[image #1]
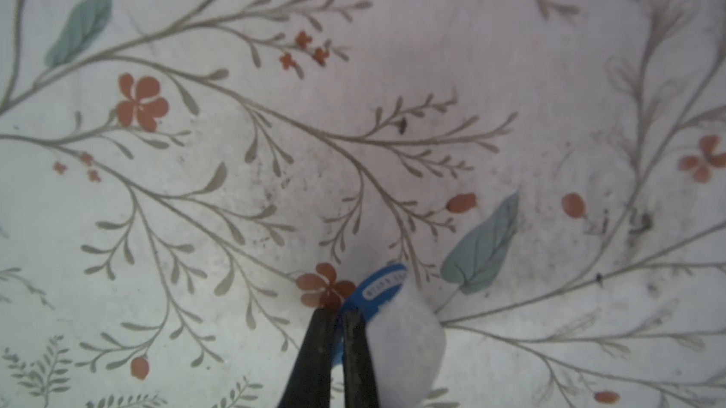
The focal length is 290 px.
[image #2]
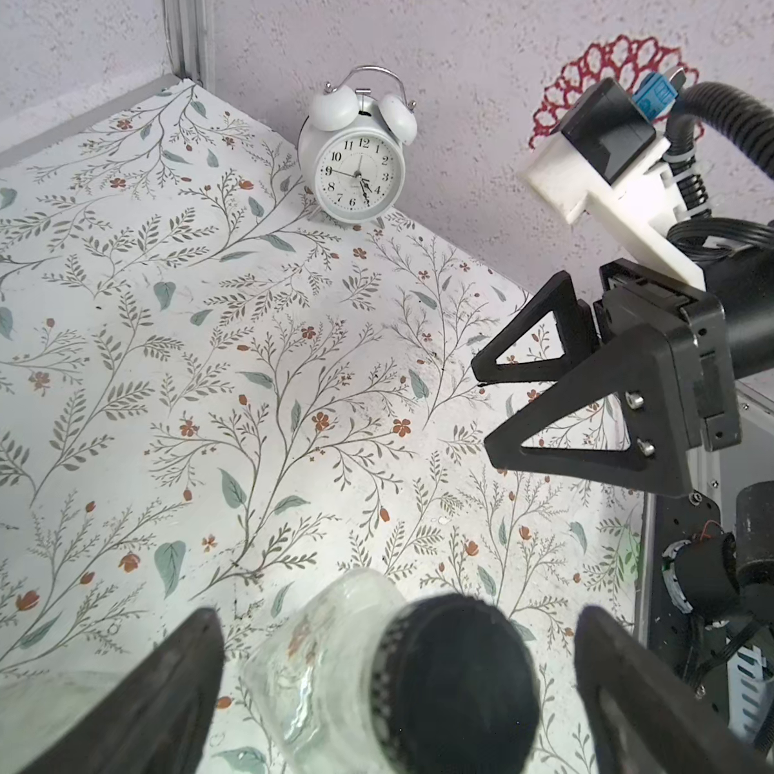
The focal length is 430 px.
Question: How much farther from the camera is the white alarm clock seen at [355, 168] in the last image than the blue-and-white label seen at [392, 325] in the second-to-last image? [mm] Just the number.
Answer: 369

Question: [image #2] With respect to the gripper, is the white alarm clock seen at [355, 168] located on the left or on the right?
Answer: left

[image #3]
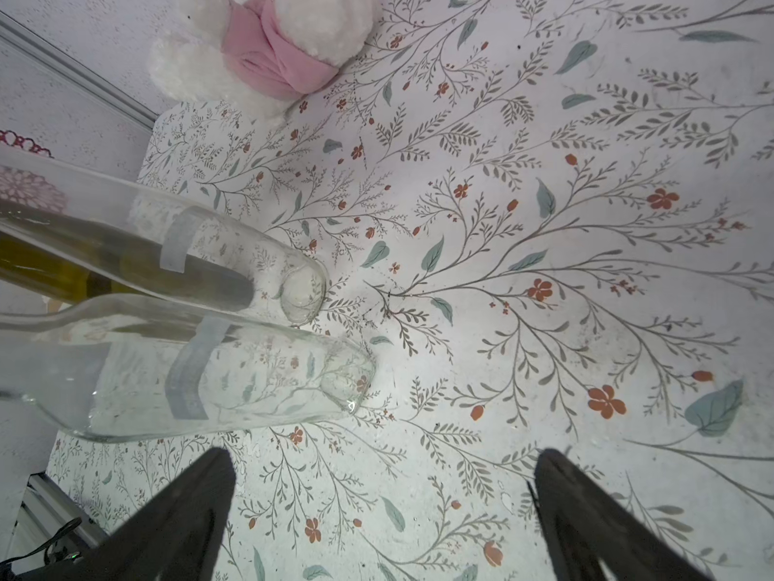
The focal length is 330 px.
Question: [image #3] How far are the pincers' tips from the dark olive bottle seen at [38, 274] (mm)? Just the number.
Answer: 334

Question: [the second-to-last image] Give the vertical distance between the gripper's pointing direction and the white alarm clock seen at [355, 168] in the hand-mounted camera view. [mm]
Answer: 71 up

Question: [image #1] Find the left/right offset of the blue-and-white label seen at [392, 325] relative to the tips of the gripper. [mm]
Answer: 16 right

